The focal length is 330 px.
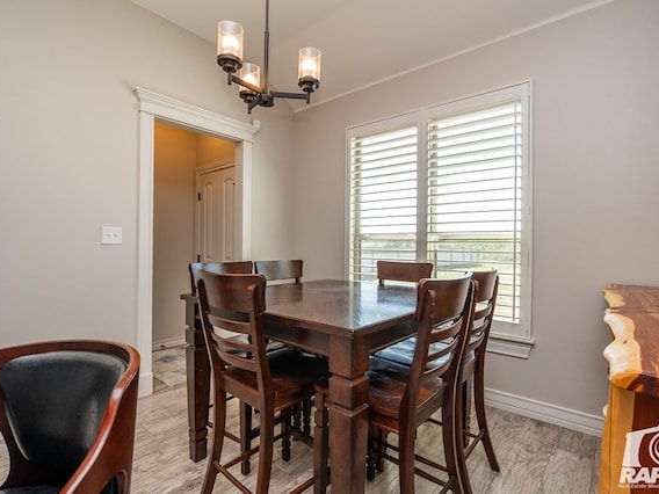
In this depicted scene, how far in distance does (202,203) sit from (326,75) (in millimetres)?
2139

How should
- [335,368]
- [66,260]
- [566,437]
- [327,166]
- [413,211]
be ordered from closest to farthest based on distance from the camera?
1. [335,368]
2. [566,437]
3. [66,260]
4. [413,211]
5. [327,166]

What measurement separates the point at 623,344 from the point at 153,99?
3147mm

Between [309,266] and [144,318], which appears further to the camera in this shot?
[309,266]

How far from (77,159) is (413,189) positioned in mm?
2503

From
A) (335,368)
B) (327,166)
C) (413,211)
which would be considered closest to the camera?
(335,368)

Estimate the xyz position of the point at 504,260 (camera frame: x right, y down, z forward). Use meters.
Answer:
(1.26, 0.10, 2.31)

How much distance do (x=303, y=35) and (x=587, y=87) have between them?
2261mm

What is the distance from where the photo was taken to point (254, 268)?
7.70ft

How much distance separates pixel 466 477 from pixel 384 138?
8.56 feet

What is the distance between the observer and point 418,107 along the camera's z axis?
2.79m

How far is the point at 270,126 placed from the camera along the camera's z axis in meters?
3.59

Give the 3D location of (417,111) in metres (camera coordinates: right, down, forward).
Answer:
(0.76, -1.16, 2.79)

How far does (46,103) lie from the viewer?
222 centimetres

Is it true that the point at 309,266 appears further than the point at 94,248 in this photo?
Yes

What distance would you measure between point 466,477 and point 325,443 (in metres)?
0.64

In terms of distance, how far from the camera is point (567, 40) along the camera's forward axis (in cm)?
208

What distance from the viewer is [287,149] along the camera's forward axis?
12.3 ft

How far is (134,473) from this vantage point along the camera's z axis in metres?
1.73

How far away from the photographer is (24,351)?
94cm

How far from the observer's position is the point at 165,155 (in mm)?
3968

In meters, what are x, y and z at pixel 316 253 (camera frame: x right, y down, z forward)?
(-0.14, 0.07, 3.60)

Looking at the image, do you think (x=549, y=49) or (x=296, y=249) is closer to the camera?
(x=549, y=49)
